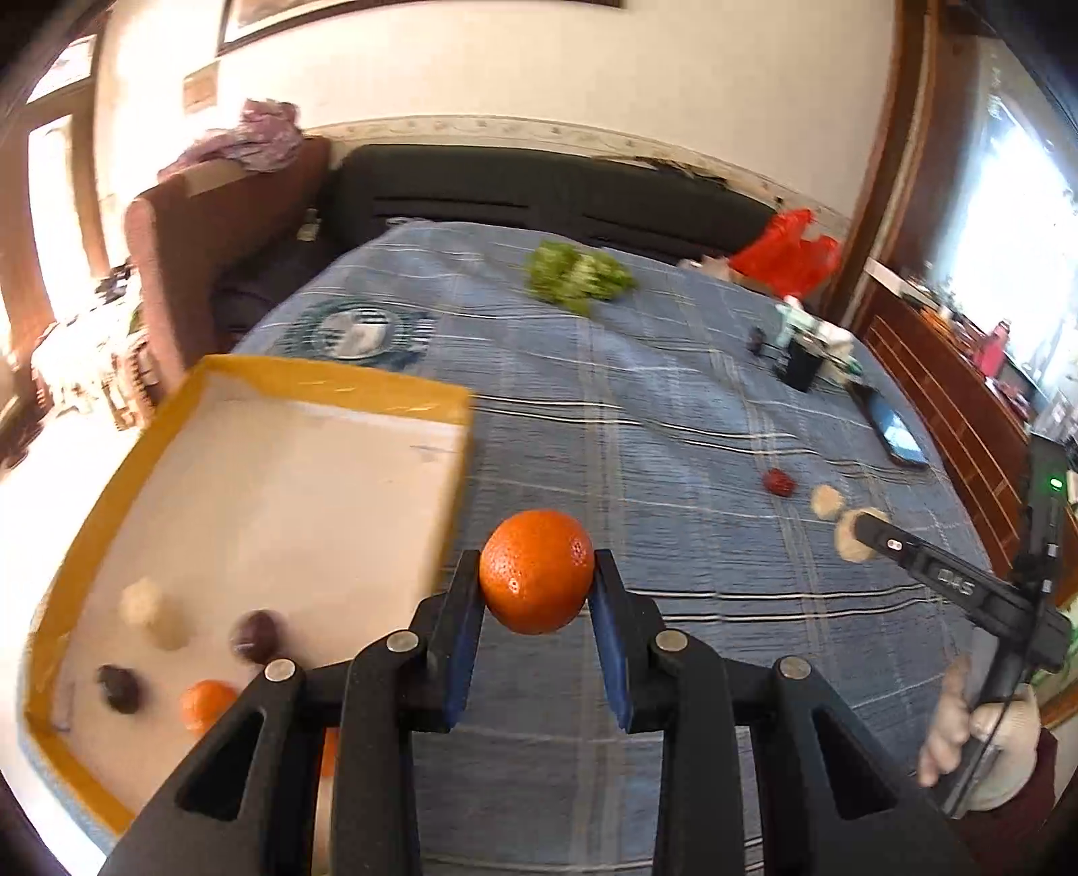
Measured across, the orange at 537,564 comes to twenty-nine millimetres.
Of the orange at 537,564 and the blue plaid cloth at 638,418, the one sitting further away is the blue plaid cloth.
